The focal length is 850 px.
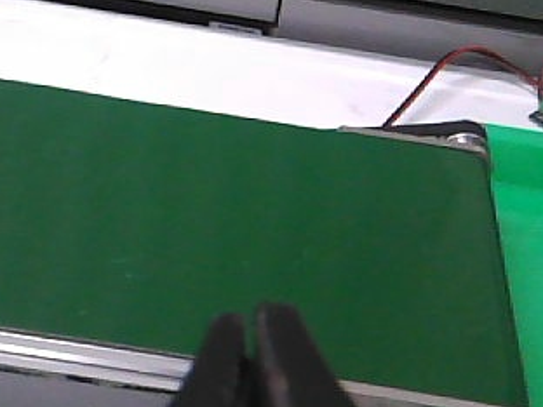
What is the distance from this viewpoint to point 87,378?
1.087ft

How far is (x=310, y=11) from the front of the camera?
0.603 meters

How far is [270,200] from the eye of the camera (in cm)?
39.2

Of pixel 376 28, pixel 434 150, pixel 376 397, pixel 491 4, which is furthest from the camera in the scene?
pixel 376 28

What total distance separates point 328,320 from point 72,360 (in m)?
0.101

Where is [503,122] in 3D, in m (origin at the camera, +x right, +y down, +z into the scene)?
(0.154, -0.054, 0.573)

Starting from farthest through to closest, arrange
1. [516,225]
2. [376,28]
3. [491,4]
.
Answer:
1. [376,28]
2. [491,4]
3. [516,225]

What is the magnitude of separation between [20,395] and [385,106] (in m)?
0.317

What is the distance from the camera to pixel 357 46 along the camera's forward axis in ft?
2.030

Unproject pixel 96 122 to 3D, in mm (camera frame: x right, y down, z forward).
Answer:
(-85, -39, 414)

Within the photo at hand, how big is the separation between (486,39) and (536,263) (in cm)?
19.1

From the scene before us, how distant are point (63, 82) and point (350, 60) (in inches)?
7.92

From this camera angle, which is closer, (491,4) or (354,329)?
(354,329)

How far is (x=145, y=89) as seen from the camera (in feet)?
1.800

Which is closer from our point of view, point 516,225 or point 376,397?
point 376,397

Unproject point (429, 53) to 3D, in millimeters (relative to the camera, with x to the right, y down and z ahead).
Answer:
(114, -109, 616)

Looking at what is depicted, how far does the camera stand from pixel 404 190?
16.14 inches

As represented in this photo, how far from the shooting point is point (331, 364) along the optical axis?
0.334m

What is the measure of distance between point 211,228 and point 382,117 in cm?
22.2

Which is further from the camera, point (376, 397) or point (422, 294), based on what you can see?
point (422, 294)

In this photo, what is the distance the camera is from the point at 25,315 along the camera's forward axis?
0.329 meters

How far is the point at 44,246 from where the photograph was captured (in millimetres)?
355

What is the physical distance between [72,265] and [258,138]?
119mm
